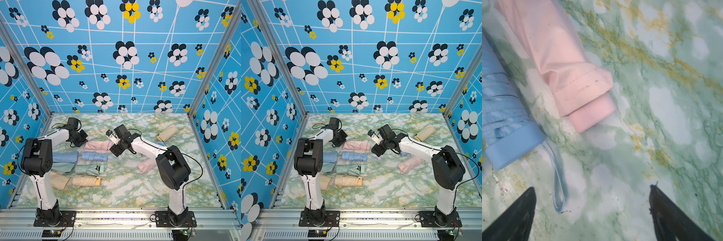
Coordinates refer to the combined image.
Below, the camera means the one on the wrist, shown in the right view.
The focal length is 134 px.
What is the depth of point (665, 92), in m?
0.19
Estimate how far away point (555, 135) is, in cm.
16.9
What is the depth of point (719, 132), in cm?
19.1
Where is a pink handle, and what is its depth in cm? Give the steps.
Pixel: (593, 115)
Endpoints: (572, 124), (613, 101)
Apparent size = √((613 − 572)² + (124 − 101)²) = 47 px
True size ≈ 5.2 cm
Depth = focal length × true size / apparent size = 134 × 5.2 / 47 = 14.8 cm
